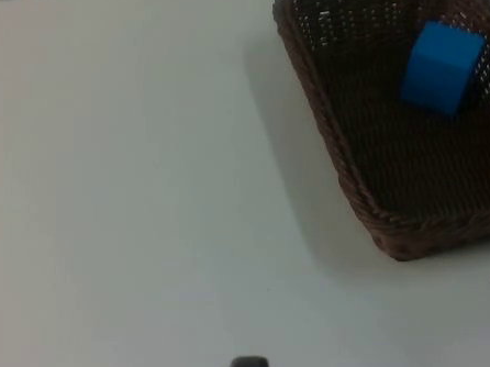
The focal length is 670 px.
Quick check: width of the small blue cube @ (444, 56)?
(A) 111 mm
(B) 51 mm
(B)

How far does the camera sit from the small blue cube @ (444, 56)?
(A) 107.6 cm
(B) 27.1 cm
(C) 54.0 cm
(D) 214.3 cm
(C)

